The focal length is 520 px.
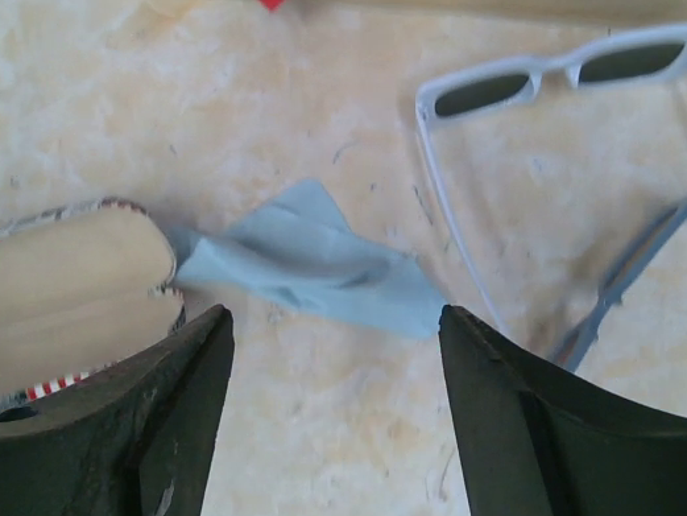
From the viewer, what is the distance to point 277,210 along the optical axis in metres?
0.295

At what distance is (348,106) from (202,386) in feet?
0.718

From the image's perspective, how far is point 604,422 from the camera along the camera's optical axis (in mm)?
66

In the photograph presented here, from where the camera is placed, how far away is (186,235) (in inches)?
11.74

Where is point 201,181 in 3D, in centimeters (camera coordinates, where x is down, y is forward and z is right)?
(-4.5, 30.5, -8.4)

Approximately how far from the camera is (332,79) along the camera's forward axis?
302mm

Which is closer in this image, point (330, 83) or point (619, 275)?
point (619, 275)

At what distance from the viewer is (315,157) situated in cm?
29.7

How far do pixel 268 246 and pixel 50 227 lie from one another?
0.111 metres

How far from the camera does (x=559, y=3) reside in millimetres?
269

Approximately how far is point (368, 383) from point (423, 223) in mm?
91

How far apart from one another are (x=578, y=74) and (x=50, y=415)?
0.893 ft

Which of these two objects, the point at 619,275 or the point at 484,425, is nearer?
the point at 484,425

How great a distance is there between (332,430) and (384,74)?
0.202m

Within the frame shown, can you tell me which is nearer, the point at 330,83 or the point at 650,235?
the point at 650,235

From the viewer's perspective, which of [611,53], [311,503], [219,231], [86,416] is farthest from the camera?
[219,231]

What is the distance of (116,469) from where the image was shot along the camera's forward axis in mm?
74

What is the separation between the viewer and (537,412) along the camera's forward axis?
0.078 meters

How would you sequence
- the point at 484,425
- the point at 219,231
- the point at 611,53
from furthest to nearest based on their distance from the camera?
the point at 219,231
the point at 611,53
the point at 484,425

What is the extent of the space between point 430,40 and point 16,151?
26.6cm

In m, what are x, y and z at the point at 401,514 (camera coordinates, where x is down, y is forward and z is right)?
(0.131, 0.266, 0.030)

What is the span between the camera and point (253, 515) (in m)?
0.276

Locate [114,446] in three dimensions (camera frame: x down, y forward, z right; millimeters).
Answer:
(26, 72, -32)
